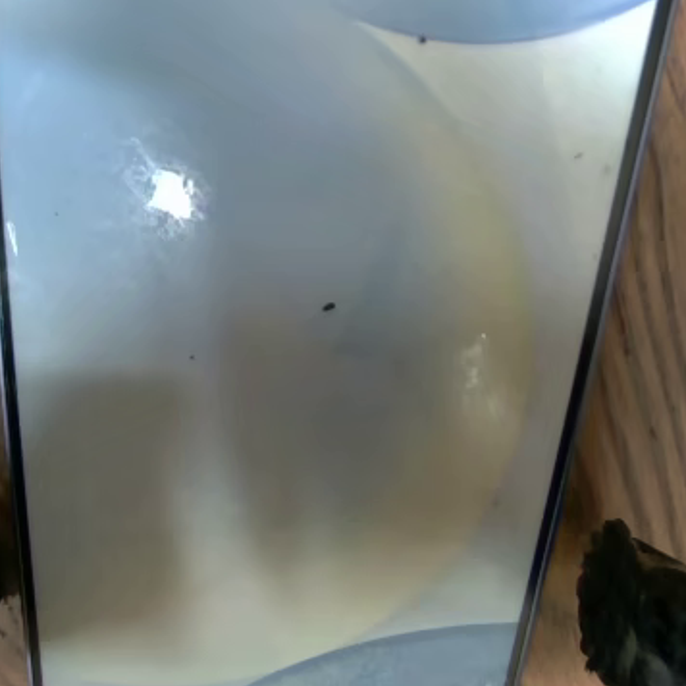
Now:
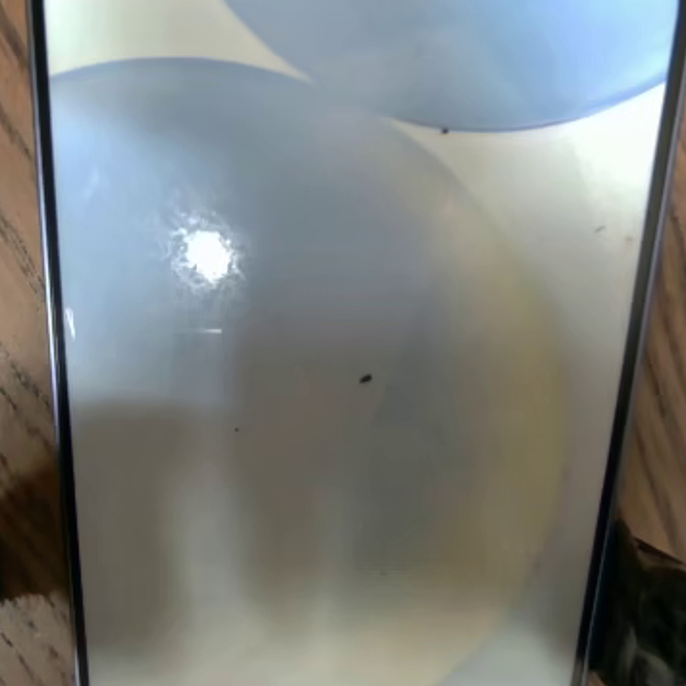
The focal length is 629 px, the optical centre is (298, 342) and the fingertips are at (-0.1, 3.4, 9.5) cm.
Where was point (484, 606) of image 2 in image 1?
[447, 542]
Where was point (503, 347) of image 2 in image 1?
[472, 278]
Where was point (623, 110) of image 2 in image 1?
[611, 27]
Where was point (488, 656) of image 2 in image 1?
[449, 585]
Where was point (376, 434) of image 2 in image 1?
[338, 366]
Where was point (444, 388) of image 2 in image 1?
[409, 319]
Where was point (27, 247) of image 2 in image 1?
out of view
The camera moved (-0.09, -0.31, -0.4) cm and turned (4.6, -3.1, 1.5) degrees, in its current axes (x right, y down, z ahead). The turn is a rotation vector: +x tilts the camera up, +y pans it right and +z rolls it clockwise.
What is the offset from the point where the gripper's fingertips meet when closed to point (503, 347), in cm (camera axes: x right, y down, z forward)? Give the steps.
Same point in image 1: (472, 278)
Lens distortion: small
With the camera's turn undone = (472, 278) rotated by (-4.6, 3.1, -1.5) degrees = (507, 323)
Parallax in y = 323 - 347 = -24 px
Pixels from centre = 323 - 342 = -19 px
Depth = (focal length × move down - pixels from centre × move ahead) / parallax = (629 × (-0.31) - (-19) × (-0.4)) / (-24) = (-194.99 - 7.6) / (-24) = -202.59 / (-24) = 8.4 cm
Right of the camera = (x - centre x) × depth / focal length = (503 - 298) × 8.4 / 629 = 2.7 cm
Down from the camera = (y - centre y) × depth / focal length = (347 - 342) × 8.4 / 629 = 0.1 cm
Offset = (right, down, depth) - fingertips = (2.7, 0.1, 8.4) - (-0.1, 3.4, 9.5) = (2.8, -3.3, -1.1) cm
Would the fingertips close on that exact spot? no
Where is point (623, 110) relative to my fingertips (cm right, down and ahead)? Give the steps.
Same point in image 1: (611, 27)
Lens distortion: small
With the camera's turn undone = (611, 27) rotated by (-4.6, 3.1, -1.5) degrees = (634, 72)
Parallax in y = 72 - 110 = -38 px
Pixels from centre = 72 - 342 = -270 px
Depth = (focal length × move down - pixels from centre × move ahead) / parallax = (629 × (-0.31) - (-270) × (-0.4)) / (-38) = (-194.99 - 108) / (-38) = -302.99 / (-38) = 8.0 cm
Right of the camera = (x - centre x) × depth / focal length = (623 - 298) × 8.0 / 629 = 4.1 cm
Down from the camera = (y - centre y) × depth / focal length = (110 - 342) × 8.0 / 629 = -3.0 cm
Offset = (right, down, depth) - fingertips = (4.1, -3.0, 8.0) - (-0.1, 3.4, 9.5) = (4.2, -6.4, -1.5) cm
Would the fingertips close on that exact spot? no
